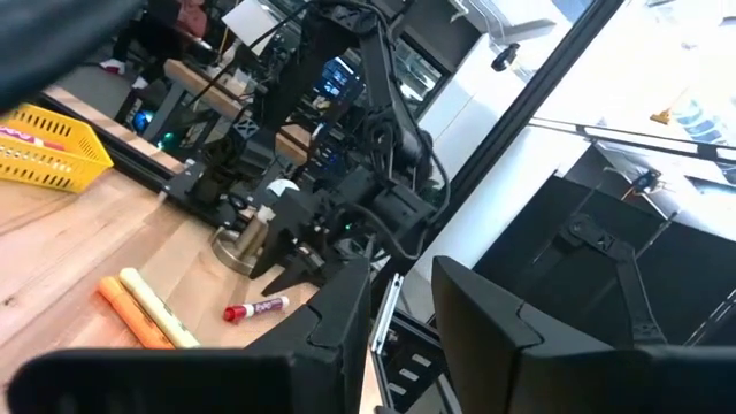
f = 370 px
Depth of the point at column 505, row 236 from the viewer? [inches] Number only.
124.7
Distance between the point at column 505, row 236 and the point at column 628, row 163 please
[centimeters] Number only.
171.3
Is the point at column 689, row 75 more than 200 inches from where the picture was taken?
No
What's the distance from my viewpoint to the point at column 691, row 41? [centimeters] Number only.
271.8
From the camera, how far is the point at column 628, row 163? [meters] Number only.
3.733
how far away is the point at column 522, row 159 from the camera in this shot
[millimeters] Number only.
3822
